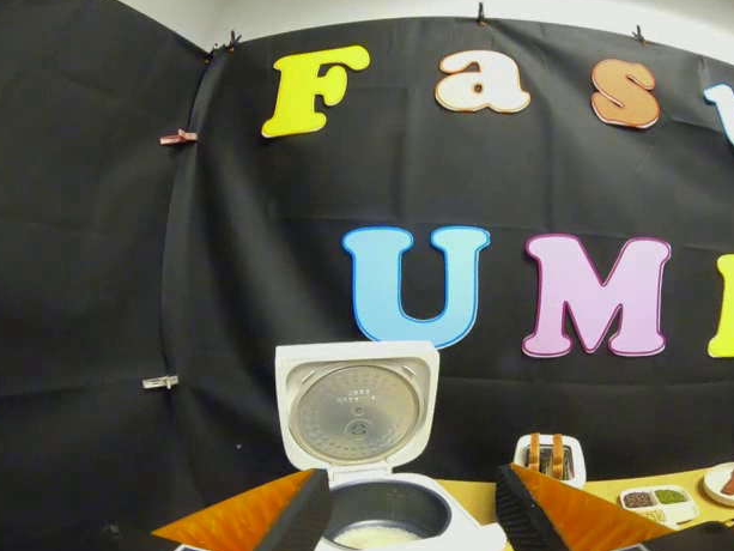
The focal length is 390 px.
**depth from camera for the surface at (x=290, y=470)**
approx. 91.4 cm

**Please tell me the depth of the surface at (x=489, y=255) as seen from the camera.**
approx. 81.9 cm

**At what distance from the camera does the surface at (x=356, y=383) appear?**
approx. 52.5 cm

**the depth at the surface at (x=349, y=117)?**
approx. 90.9 cm

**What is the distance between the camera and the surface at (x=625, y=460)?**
approx. 69.8 cm

